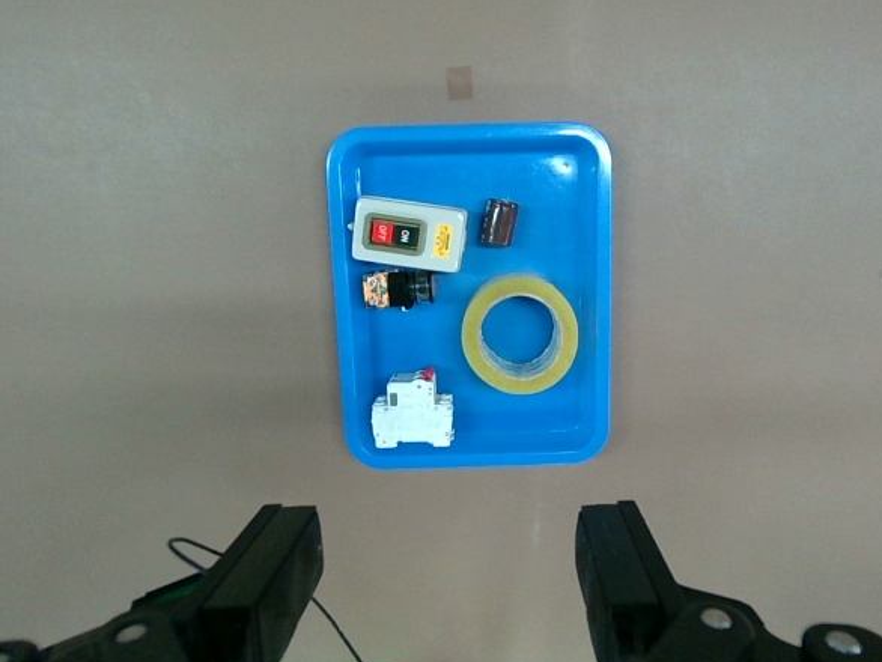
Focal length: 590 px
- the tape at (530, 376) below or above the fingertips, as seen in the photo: above
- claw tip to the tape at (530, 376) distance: 16 inches
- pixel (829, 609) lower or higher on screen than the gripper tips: lower
